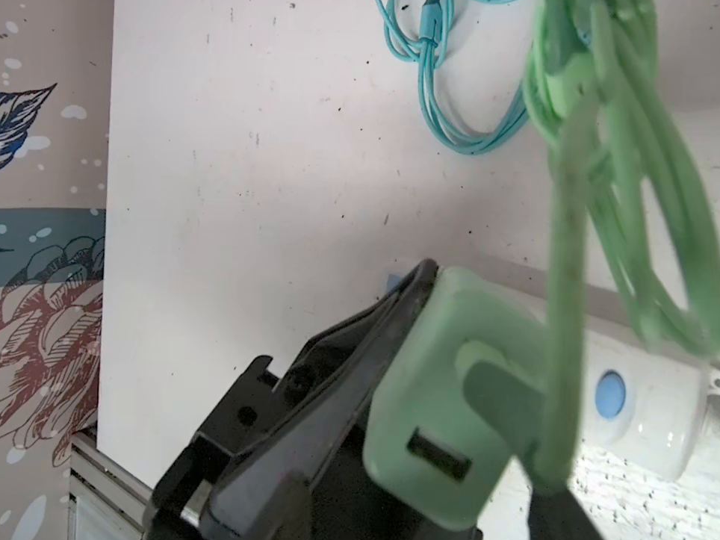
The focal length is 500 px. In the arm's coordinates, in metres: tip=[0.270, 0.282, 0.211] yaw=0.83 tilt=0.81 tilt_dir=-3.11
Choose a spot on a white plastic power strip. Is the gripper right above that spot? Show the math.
White plastic power strip: at (645, 396)
Spot straight below the gripper: (416, 494)
Gap right in the image ≈ 0.003 m
Gap up in the image ≈ -0.020 m (measured parallel to the ground, though from here the point appears above the landing spot)
Image right, in the arm's axes = (cos(yaw), sin(yaw)) = (cos(0.83), sin(0.83)) = (0.675, 0.738)
Image up, in the arm's axes = (-sin(yaw), cos(yaw)) = (-0.738, 0.675)
Move = gap right × image right + gap up × image up = 0.003 × (0.675, 0.738) + (-0.020) × (-0.738, 0.675) = (0.017, -0.011) m
Target = tip + move = (0.270, 0.282) + (0.017, -0.011) = (0.287, 0.271) m
Distance to move = √(0.017² + (-0.011)²) = 0.02025 m
Lined up (within 0.02 m)? 0.02025 ≥ 0.02, so no
